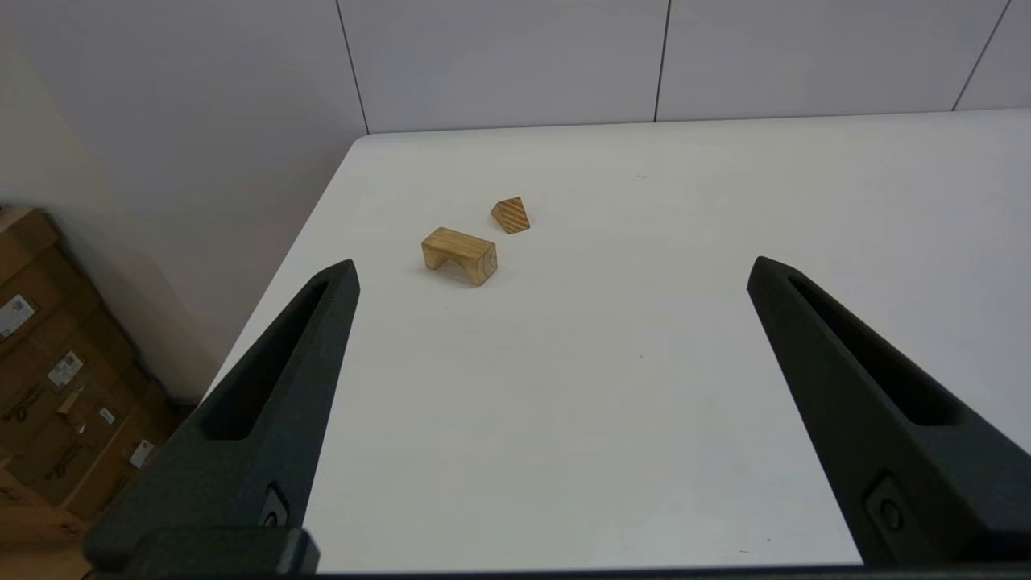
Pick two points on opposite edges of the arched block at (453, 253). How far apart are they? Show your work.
True size ≈ 7.1 cm
Opposite edges: (421, 243), (497, 268)
Size in the image = √((497 - 421)² + (268 - 243)²) = 80 px
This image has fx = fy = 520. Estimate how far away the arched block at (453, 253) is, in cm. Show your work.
Depth = focal length × true size / size in the image = 520 × 7.1 / 80 = 46.1 cm
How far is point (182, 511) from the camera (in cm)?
6.4
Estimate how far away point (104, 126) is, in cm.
69.9
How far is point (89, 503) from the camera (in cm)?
96.4
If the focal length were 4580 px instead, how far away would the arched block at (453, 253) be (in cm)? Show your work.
Depth = focal length × true size / size in the image = 4580 × 7.1 / 80 = 406.5 cm
